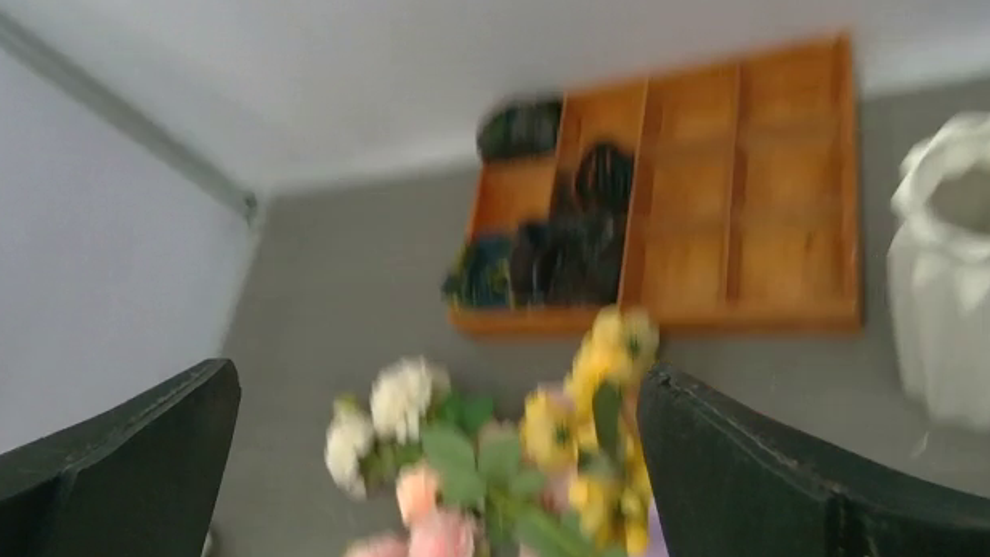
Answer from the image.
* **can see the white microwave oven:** no
